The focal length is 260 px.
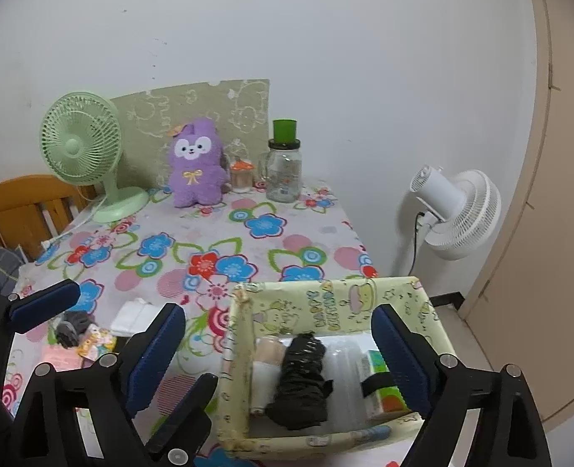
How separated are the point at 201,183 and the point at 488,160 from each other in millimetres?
992

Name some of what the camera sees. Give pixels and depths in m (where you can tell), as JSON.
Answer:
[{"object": "beige roll", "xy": [267, 364], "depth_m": 0.245}, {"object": "green packet", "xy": [393, 396]}, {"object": "yellow cartoon-print fabric bin", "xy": [321, 304], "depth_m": 0.255}]

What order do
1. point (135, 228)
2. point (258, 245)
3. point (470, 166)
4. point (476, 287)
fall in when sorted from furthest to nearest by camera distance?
1. point (476, 287)
2. point (470, 166)
3. point (135, 228)
4. point (258, 245)

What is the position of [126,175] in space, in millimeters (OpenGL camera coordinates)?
(-471, 174, -644)

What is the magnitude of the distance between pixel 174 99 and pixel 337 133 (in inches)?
17.64

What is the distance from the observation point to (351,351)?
27.0 cm

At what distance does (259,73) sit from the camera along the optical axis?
1.819 feet

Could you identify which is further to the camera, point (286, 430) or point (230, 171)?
point (230, 171)

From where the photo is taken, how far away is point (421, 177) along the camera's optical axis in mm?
635

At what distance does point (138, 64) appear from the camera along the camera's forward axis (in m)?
0.481

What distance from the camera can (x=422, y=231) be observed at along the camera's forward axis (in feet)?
2.253

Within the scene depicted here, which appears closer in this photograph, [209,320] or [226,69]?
[209,320]

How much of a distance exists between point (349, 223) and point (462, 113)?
591mm

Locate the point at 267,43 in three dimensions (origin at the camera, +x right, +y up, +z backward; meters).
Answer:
(-0.043, 0.468, -0.511)

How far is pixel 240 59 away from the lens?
527 millimetres

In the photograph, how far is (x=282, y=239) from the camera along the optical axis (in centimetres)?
47.6

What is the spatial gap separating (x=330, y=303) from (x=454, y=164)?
2.572ft

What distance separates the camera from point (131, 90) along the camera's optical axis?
51.8 centimetres
